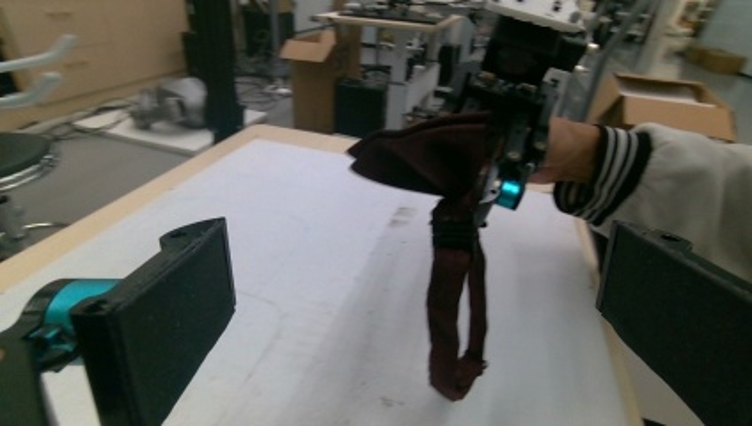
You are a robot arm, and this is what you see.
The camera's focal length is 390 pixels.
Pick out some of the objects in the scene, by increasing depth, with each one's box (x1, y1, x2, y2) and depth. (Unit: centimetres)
- white desk: [0, 126, 640, 426], 32.4 cm
- black stool: [0, 133, 66, 259], 93.6 cm
- cardboard box: [589, 75, 736, 142], 179.1 cm
- cardboard box: [280, 30, 360, 133], 215.8 cm
- wooden drawer cabinet: [0, 0, 188, 119], 265.9 cm
- cardboard box: [701, 50, 747, 75], 371.9 cm

